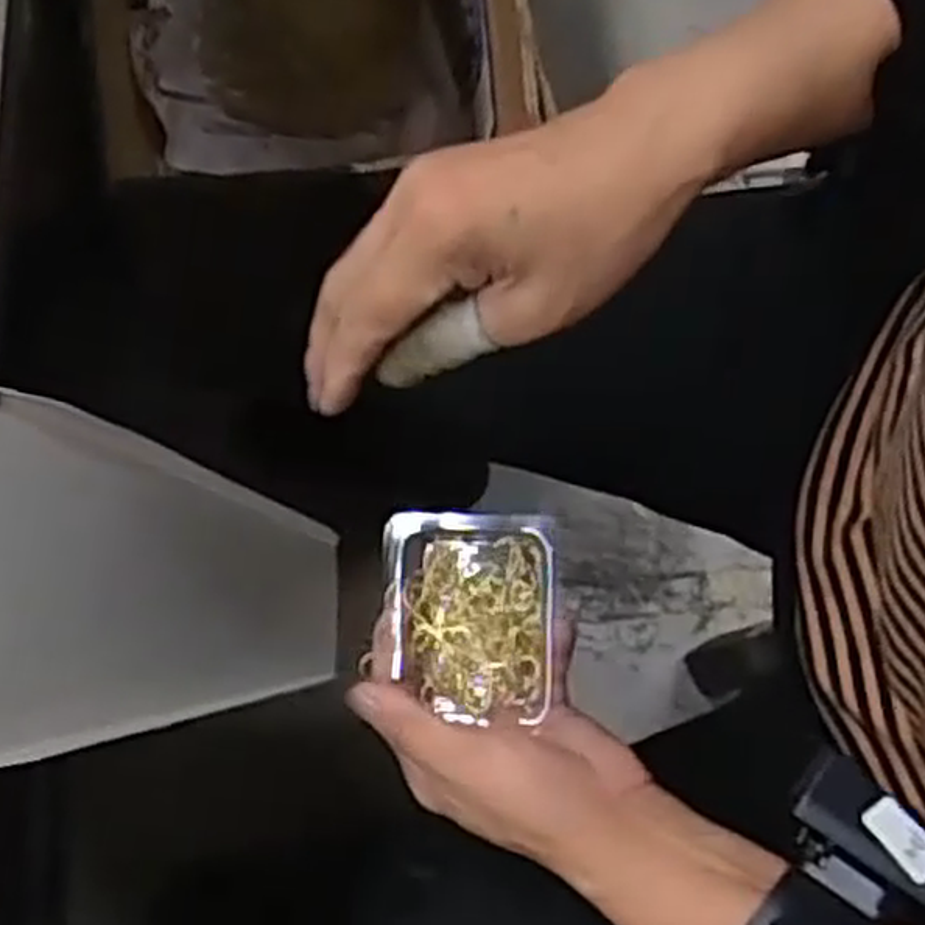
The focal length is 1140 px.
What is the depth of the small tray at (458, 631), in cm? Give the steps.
Edge pixels: (469, 512), (469, 726)
True size ≈ 8.9 cm
Apparent size = 726 - 512 = 214 px
Distance from the camera = focal length · true size / apparent size = 1140 · 8.9 / 214 = 47.4 cm
